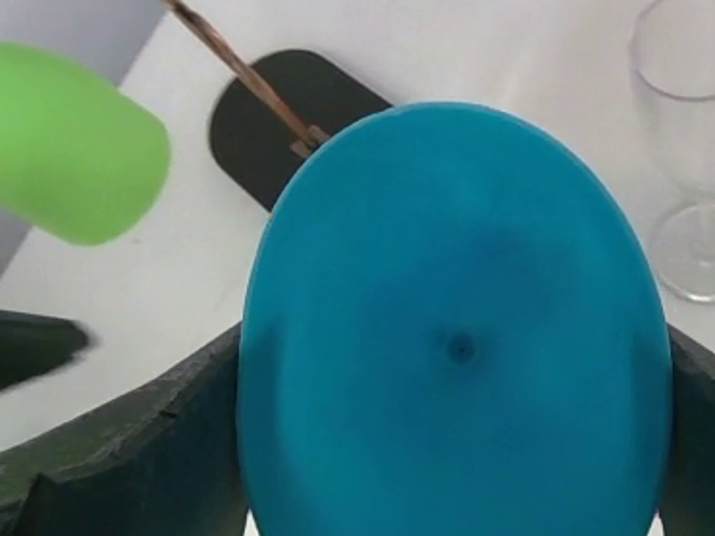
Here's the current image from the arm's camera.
point (149, 481) depth estimate (millimeters) = 92
farther object (point (224, 270) | point (527, 245)) = point (224, 270)
camera depth of point (305, 423) (millimeters) = 122
3D dist point (193, 16) to point (305, 423) (millimeters) = 401
